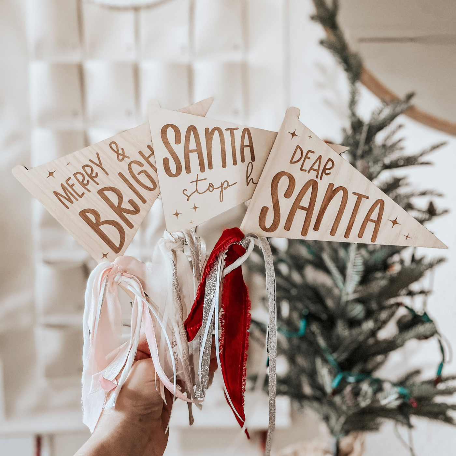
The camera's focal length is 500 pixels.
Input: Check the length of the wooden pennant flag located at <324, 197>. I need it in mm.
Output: I'd guess 180 millimeters.
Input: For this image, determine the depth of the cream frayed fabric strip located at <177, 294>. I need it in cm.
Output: About 45.9 centimeters.
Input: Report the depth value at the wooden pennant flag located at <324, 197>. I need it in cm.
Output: The camera is 46.1 centimeters from the wooden pennant flag located at <324, 197>.
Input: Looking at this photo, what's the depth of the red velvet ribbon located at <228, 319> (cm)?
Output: Estimated at 46.4 centimeters.
